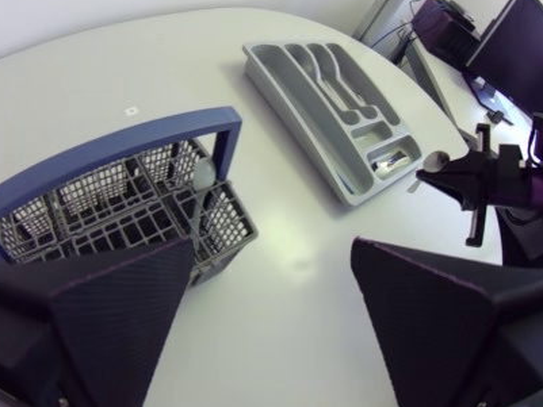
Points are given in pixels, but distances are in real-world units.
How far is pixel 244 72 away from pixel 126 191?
402 millimetres

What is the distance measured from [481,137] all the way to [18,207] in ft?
1.55

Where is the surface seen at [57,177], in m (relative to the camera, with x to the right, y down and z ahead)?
(-0.115, -0.010, 0.136)

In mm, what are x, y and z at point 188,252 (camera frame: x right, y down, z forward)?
(-28, 17, 101)

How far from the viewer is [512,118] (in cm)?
121.4

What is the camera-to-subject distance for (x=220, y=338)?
332 mm

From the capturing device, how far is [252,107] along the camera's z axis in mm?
527

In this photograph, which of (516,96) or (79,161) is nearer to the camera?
(79,161)

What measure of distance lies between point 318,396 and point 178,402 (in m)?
0.17

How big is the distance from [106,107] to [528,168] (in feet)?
1.92

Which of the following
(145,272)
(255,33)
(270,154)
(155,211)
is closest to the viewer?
(145,272)

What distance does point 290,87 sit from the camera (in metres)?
0.57

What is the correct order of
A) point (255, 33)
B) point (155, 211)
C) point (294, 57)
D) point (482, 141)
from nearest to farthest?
point (155, 211) < point (482, 141) < point (294, 57) < point (255, 33)

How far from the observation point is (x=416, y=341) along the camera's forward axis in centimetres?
6.6

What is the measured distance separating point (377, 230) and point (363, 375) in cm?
23.9

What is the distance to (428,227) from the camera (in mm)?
546

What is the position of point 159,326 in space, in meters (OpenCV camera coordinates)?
(-0.033, 0.038, 0.083)

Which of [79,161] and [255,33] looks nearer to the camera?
[79,161]

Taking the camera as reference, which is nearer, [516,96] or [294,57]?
[294,57]

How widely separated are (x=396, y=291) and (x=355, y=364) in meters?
0.36

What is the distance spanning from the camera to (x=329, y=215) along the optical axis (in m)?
0.47

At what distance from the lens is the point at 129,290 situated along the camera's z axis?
0.213 feet

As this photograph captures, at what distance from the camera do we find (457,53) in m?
1.07
